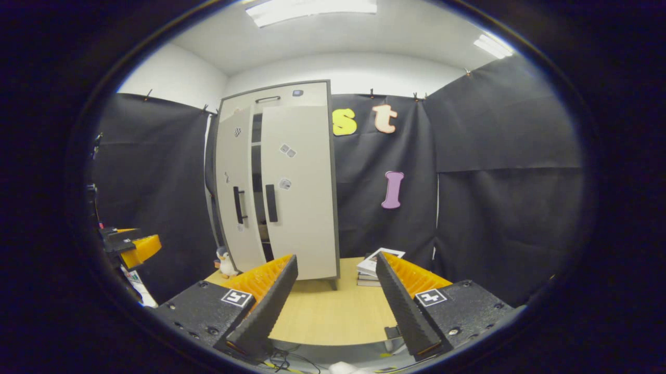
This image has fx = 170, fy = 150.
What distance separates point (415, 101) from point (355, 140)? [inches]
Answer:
The estimated distance from point (355, 140) to point (415, 101) is 28.6 inches.
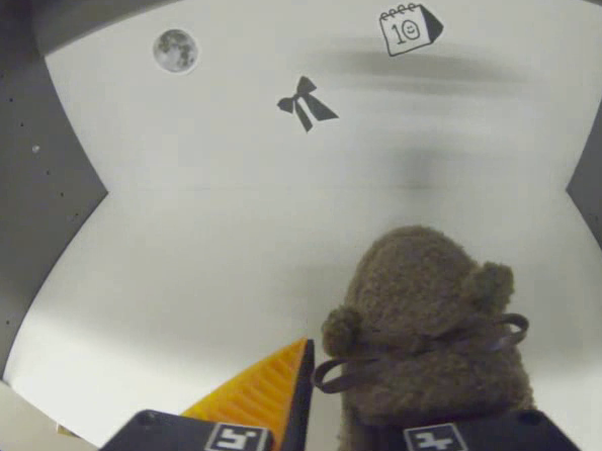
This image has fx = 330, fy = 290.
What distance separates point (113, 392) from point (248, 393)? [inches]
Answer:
The estimated distance from point (248, 393) to point (113, 392) is 5.5 inches.
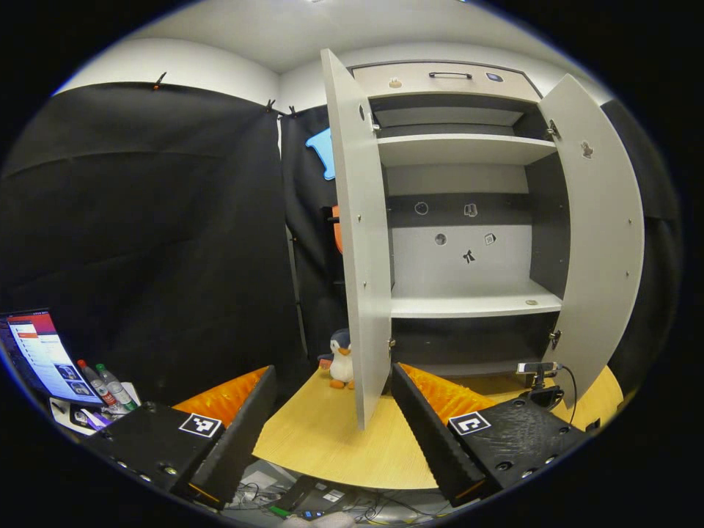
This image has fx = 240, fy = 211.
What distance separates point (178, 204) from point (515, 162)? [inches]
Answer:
The estimated distance from point (515, 162) to point (178, 204) is 43.5 inches.
